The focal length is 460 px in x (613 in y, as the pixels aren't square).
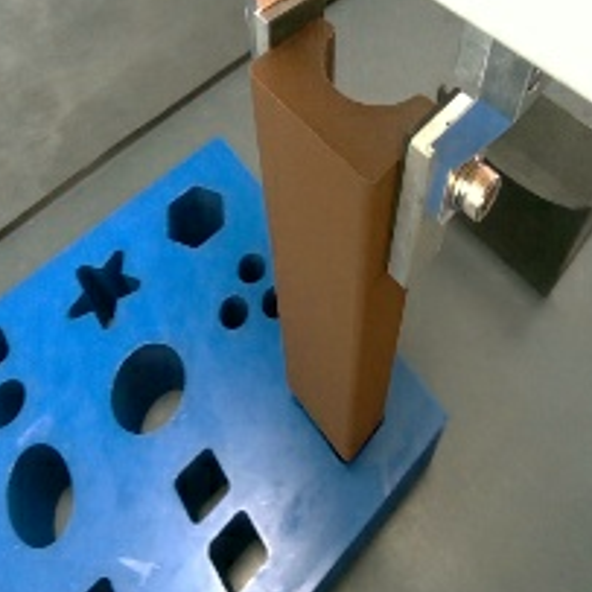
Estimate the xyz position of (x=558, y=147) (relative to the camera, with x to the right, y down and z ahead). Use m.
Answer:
(0.217, -0.092, 0.363)

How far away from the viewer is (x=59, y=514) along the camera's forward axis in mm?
291

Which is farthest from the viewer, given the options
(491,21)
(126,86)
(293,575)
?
(126,86)

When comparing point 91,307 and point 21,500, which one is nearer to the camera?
point 21,500

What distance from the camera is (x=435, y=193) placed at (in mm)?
107

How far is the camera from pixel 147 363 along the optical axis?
291mm

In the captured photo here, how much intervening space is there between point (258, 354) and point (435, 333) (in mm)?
134

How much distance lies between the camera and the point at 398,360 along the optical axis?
0.263m

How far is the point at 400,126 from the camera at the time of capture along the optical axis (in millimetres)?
115

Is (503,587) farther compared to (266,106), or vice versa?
(503,587)

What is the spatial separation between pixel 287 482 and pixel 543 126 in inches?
12.07

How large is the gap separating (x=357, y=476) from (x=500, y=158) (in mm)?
257

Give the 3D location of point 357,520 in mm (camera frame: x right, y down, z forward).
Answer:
(31, 84, 228)

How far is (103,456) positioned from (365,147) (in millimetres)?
208

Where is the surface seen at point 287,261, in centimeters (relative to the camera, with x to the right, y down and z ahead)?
(-0.3, -1.0, 16.8)

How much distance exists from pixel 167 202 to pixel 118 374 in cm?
10.1

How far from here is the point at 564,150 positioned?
1.183ft

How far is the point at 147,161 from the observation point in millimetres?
417

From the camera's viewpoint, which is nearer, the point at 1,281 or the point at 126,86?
the point at 1,281

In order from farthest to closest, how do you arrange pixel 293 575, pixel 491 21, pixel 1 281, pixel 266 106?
pixel 1 281 → pixel 293 575 → pixel 266 106 → pixel 491 21

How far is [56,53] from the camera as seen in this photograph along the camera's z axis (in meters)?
0.394

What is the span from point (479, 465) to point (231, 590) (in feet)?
0.524

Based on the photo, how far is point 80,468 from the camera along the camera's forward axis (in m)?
0.251
